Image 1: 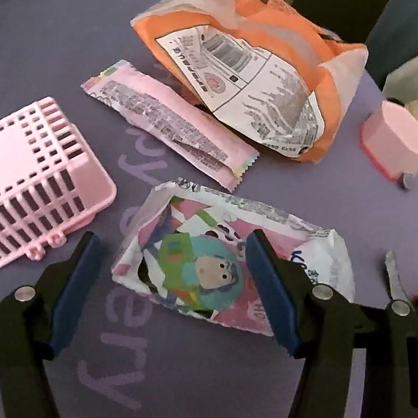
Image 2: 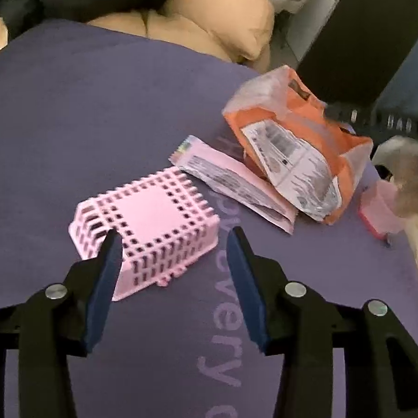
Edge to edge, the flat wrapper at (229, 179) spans three centimetres.
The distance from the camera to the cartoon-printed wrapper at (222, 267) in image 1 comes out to twelve centimetres.
